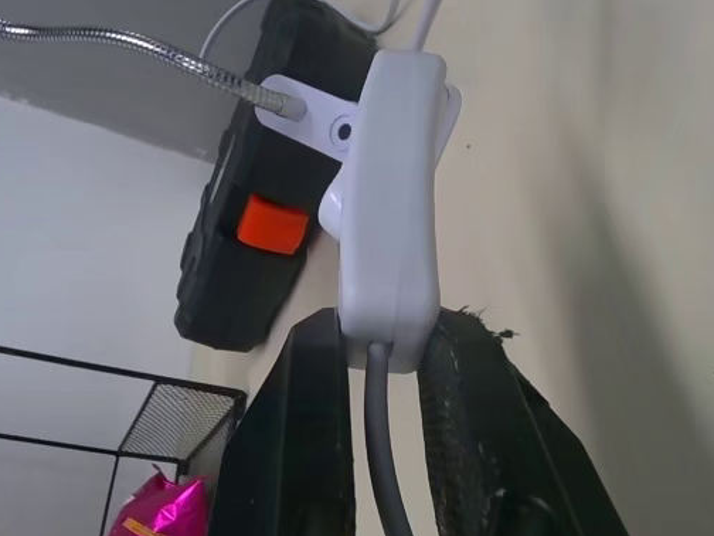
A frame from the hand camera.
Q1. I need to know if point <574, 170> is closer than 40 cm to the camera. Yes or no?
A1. Yes.

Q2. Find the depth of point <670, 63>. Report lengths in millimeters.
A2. Around 150 mm.

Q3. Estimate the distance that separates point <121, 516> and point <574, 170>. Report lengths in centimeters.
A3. Around 42.2 cm.

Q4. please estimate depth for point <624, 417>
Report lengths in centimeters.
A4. Around 13.4 cm.

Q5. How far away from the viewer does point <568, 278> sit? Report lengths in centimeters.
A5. Around 16.1 cm.

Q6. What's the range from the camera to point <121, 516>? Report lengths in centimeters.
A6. Around 42.7 cm.

